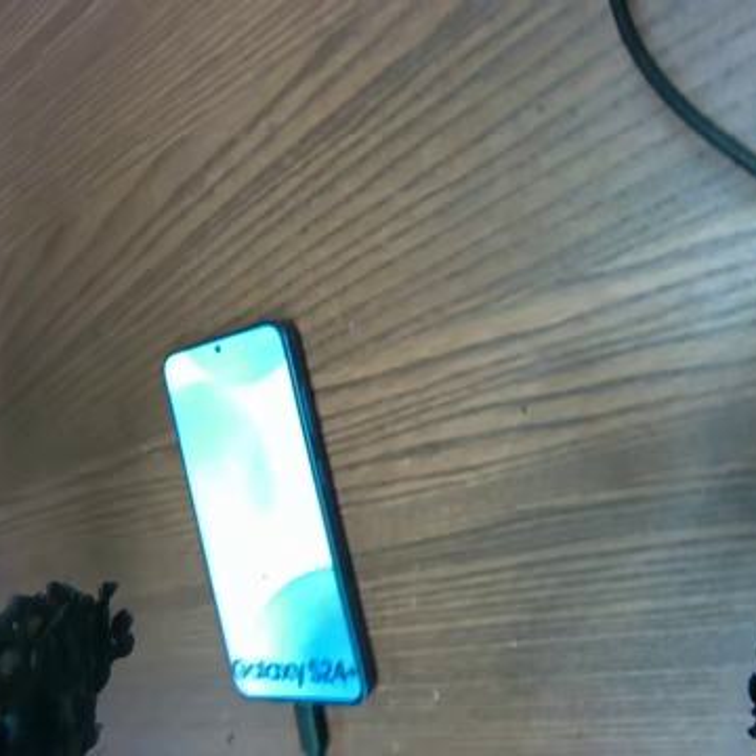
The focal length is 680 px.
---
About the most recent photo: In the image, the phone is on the left.
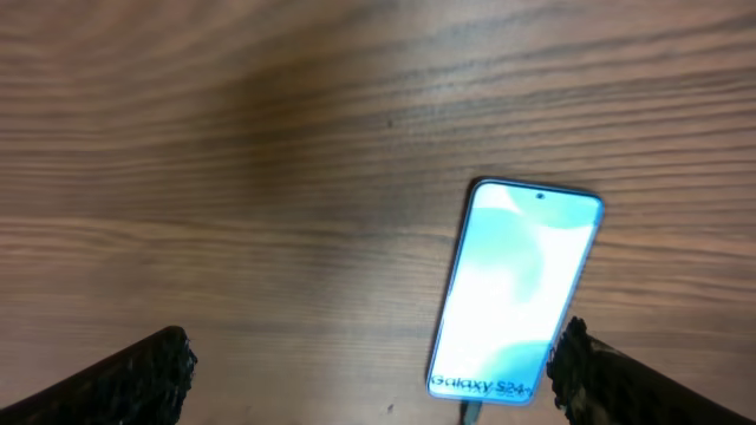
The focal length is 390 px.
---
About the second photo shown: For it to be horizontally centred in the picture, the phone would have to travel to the left.
